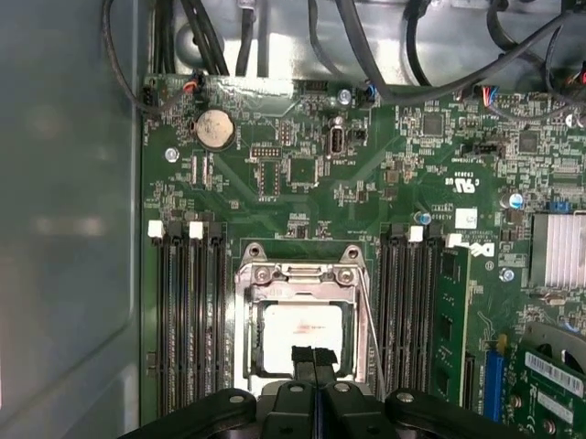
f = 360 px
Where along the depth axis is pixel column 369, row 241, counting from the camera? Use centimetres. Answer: 21.0 cm
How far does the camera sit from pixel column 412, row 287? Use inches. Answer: 8.2 in
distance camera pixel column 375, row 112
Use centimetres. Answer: 20.7 cm
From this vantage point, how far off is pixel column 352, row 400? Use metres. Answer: 0.105 m
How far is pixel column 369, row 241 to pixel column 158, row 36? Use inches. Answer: 6.8 in
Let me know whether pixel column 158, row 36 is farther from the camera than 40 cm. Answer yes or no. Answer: No
